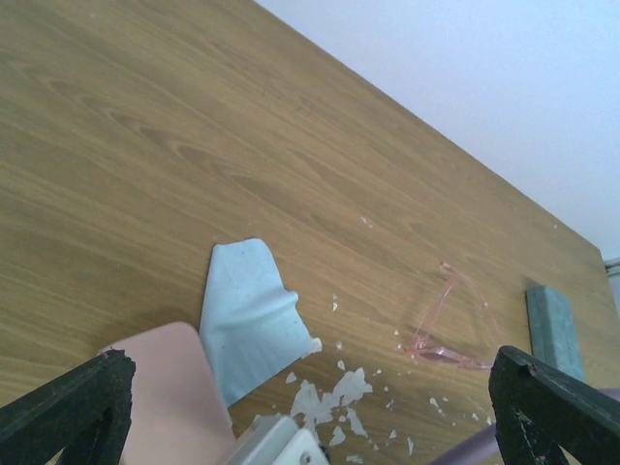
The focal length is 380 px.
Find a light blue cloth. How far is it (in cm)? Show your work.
Pixel: (255, 334)
Opposite edges: (223, 245), (271, 377)
Span in the image = √((271 - 223)² + (377 - 245)²) = 140 px
Physical span ≈ 12.4 cm
Distance = focal length × physical span / span in the image = 380 × 12.4 / 140 = 33.7 cm
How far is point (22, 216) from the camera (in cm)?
27.5
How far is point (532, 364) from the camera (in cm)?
7.8
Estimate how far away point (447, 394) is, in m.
0.427
